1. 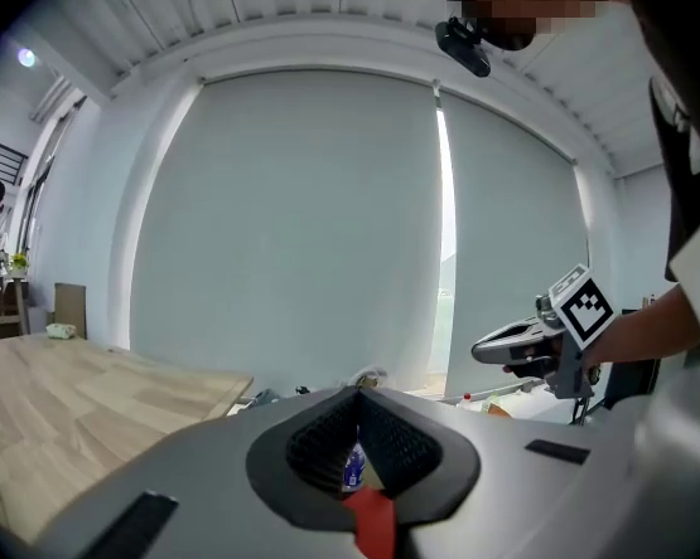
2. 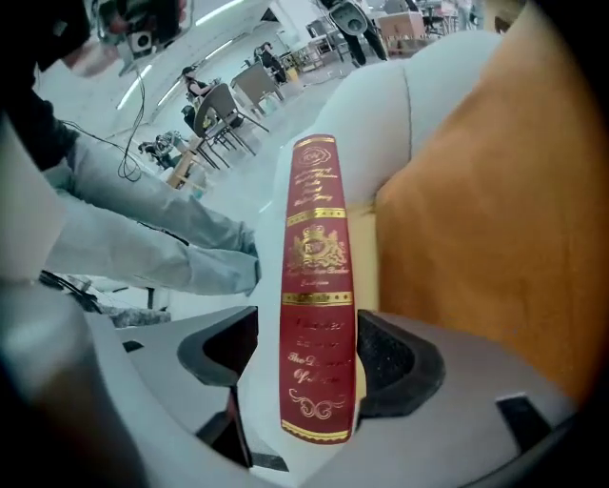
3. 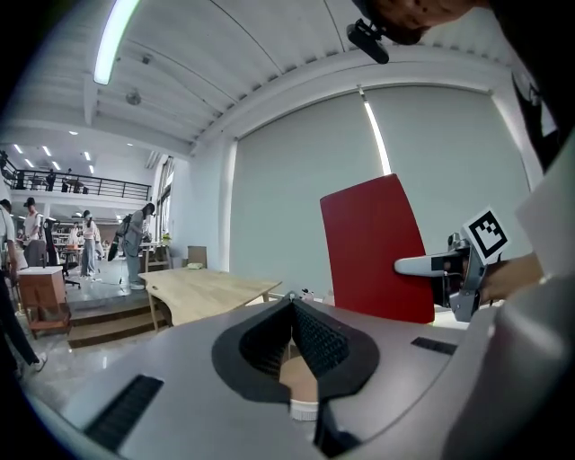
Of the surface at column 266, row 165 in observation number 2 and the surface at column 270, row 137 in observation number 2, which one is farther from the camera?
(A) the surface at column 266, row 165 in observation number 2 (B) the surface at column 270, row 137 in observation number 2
B
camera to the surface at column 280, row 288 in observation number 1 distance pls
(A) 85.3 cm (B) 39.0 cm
A
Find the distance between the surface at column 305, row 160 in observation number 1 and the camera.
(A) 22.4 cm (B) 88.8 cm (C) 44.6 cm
B
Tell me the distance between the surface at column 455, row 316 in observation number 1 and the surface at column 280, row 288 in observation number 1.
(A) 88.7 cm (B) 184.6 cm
A
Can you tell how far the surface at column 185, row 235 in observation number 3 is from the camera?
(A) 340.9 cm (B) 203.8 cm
B
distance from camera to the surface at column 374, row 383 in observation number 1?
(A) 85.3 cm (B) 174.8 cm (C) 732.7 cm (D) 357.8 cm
A
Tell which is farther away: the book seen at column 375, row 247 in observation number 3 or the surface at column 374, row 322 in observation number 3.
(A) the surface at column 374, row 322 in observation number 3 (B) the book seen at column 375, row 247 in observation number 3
B
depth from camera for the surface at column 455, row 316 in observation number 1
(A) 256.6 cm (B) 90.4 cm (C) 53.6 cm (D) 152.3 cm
B
